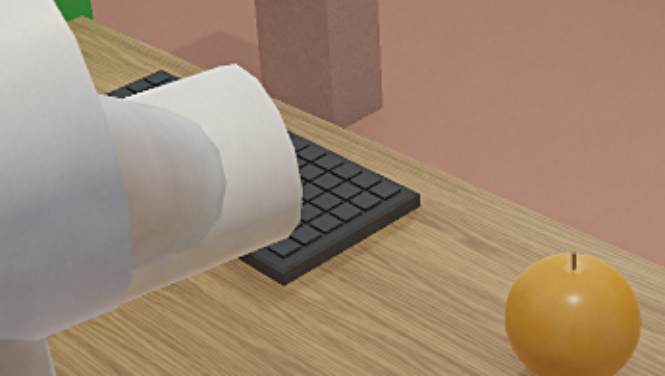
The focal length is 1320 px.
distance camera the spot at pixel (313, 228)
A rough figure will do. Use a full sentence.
The spot at pixel (313, 228) sits 90 cm from the camera.

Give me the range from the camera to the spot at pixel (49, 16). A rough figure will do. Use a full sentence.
From the lens, the spot at pixel (49, 16) is about 30 cm away.

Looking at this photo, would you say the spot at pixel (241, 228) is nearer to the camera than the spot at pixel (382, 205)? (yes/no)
Yes

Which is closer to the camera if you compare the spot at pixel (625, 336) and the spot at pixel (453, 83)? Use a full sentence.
Checking the spot at pixel (625, 336) against the spot at pixel (453, 83), the one with less depth is the spot at pixel (625, 336).

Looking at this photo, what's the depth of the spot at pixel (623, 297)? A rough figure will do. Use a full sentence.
Along the camera's viewing axis, the spot at pixel (623, 297) is 74 cm out.

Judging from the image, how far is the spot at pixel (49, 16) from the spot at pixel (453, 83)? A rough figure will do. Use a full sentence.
A string stretched from the spot at pixel (49, 16) to the spot at pixel (453, 83) would measure 260 cm.

